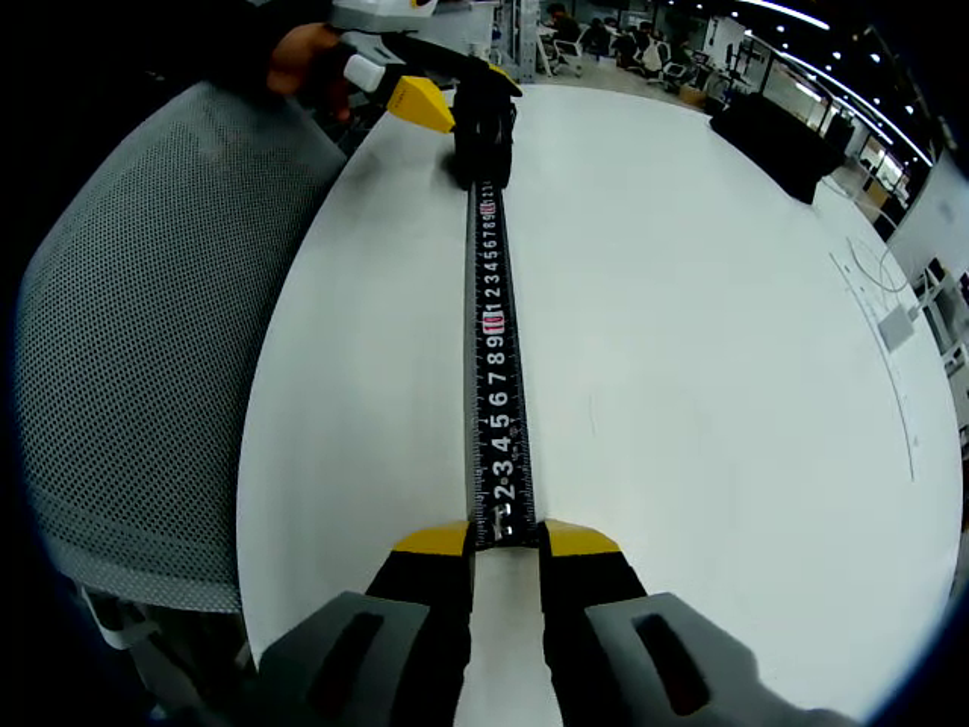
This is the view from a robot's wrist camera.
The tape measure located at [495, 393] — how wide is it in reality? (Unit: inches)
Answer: ~0.9 in
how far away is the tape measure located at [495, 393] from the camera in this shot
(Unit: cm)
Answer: ~13.9 cm
